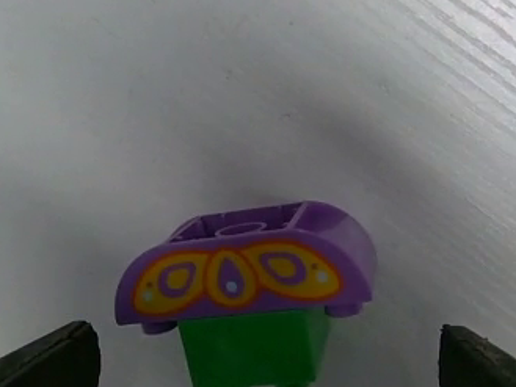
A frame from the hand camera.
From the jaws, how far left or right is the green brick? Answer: Left by 0.8 cm.
